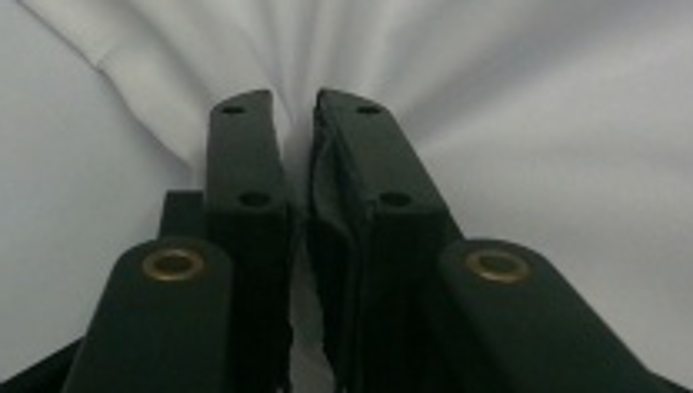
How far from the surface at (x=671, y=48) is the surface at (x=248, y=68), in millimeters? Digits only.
65
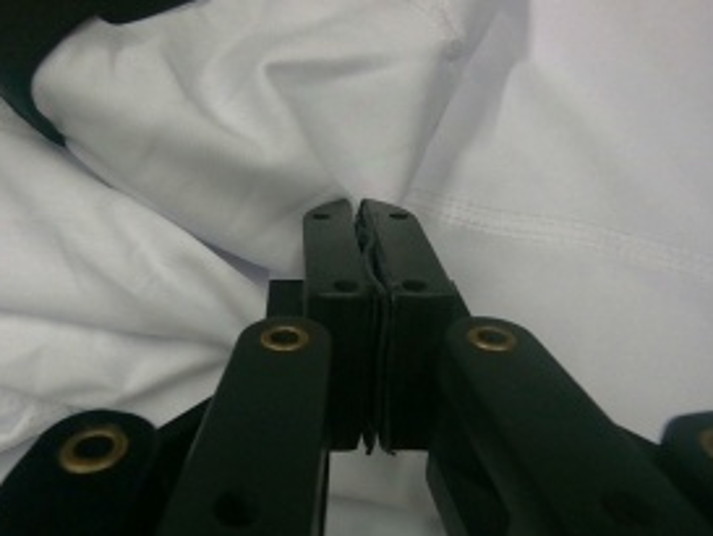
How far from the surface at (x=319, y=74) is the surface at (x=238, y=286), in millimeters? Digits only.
43
